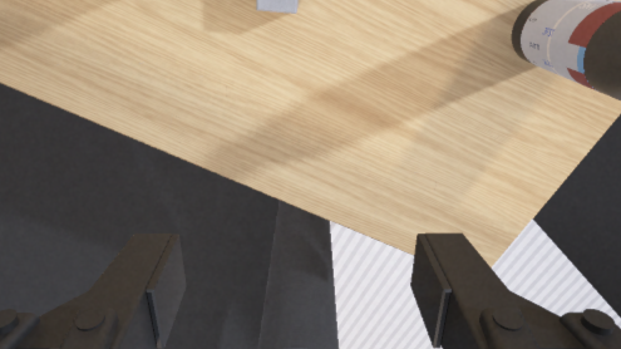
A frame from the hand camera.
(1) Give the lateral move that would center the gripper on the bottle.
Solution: About 15.0 centimeters to the right, I think.
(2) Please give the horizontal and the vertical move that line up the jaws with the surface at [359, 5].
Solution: Needs 4.4 centimeters to the right and 4.5 centimeters up to point at the surface at [359, 5].
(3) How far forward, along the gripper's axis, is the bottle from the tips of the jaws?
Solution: Approx. 12.2 centimeters.
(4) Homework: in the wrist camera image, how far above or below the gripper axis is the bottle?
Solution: 3.3 centimeters up.
